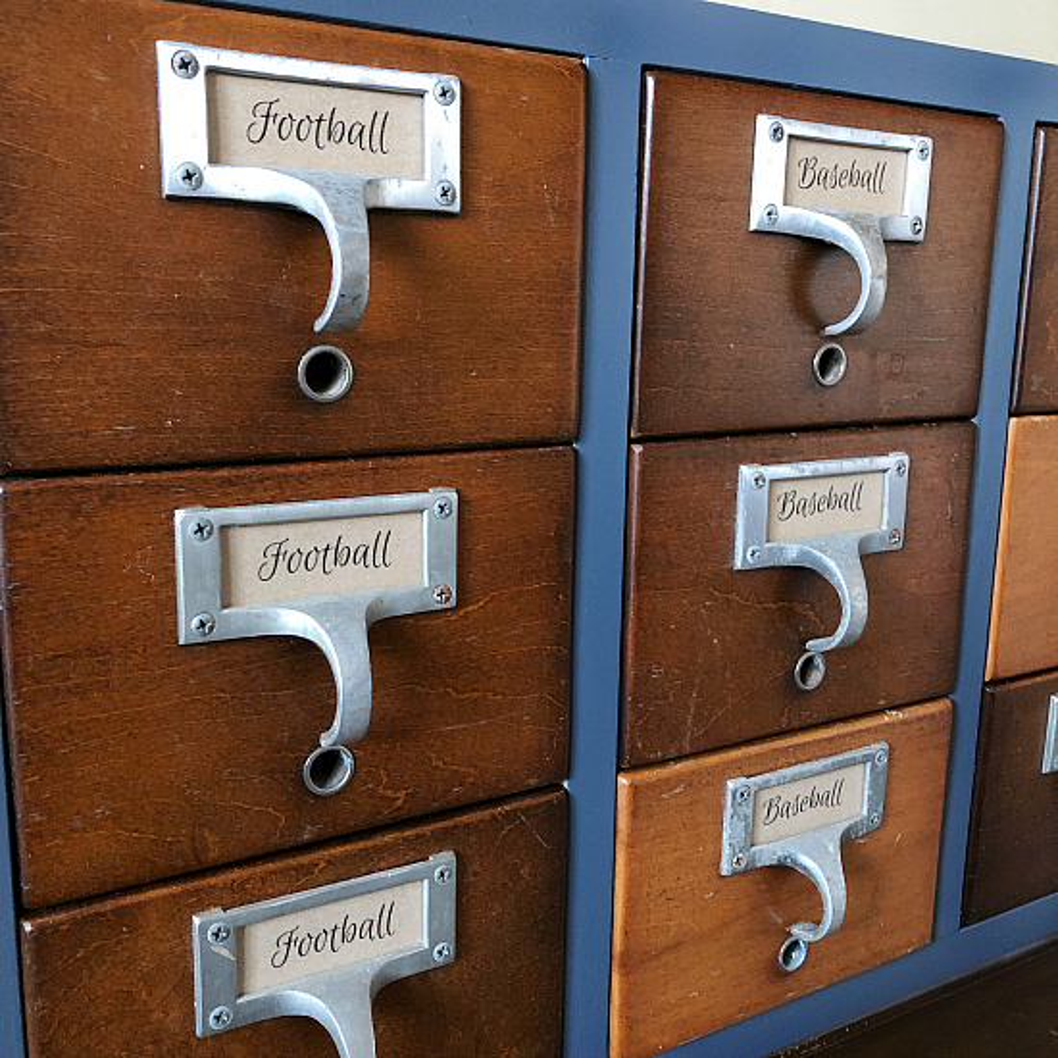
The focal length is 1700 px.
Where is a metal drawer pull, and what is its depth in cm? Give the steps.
Position in the image: (308, 145)
Edges: (158, 99), (458, 195)
Size in the image = √((458 - 158)² + (195 - 99)²) = 315 px
Real size ≈ 8.1 cm
Distance from the camera = focal length × real size / size in the image = 1700 × 8.1 / 315 = 43.7 cm
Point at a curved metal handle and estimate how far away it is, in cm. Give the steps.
Position in the image: (860, 252)
Edges: (826, 214), (876, 318)
Size in the image = √((876 - 826)² + (318 - 214)²) = 115 px
Real size ≈ 3.5 cm
Distance from the camera = focal length × real size / size in the image = 1700 × 3.5 / 115 = 51.7 cm
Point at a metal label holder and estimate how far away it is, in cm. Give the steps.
Position in the image: (318, 612)
Edges: (179, 585), (449, 608)
Size in the image = √((449 - 179)² + (608 - 585)²) = 271 px
Real size ≈ 7.2 cm
Distance from the camera = focal length × real size / size in the image = 1700 × 7.2 / 271 = 45.2 cm
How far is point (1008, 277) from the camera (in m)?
0.588
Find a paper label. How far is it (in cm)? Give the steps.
Position in the image: (314, 127)
Edges: (210, 114), (422, 139)
Size in the image = √((422 - 210)² + (139 - 114)²) = 213 px
Real size ≈ 5.5 cm
Distance from the camera = focal length × real size / size in the image = 1700 × 5.5 / 213 = 43.9 cm
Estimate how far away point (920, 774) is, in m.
0.613
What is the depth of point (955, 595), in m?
0.605
